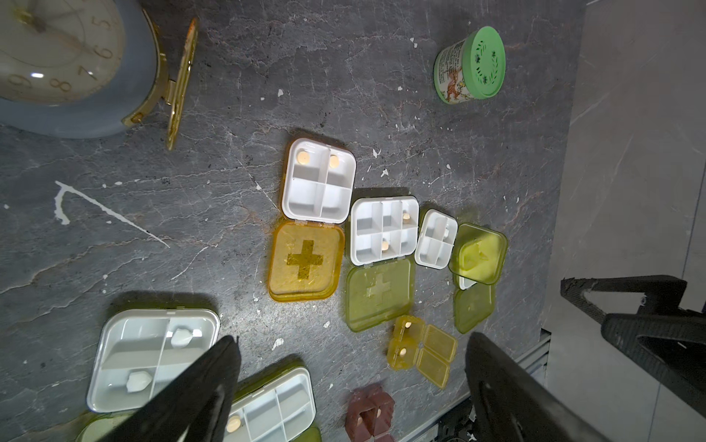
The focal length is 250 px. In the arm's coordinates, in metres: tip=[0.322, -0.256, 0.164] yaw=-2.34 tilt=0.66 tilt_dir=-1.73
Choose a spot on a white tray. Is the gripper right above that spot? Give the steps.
White tray: pixel (317, 192)
Spot straight below the gripper: (262, 256)
Offset right in the picture ≈ 0.045 m
Offset up in the picture ≈ 0.052 m
Picture right, in the arm's axes = (cos(yaw), sin(yaw)) = (cos(-2.34), sin(-2.34)) = (-0.696, -0.718)
Picture up, in the arm's axes = (-sin(yaw), cos(yaw)) = (0.718, -0.696)
Move = offset right · picture right + offset up · picture up = 0.045 · (-0.696, -0.718) + 0.052 · (0.718, -0.696) = (0.006, -0.069) m
New position = tip + move = (0.322, -0.256) + (0.006, -0.069) = (0.328, -0.325) m
Distance to move = √(0.006² + (-0.069)²) = 0.069 m
Lined up (within 0.02 m)? 0.069 ≥ 0.02, so no
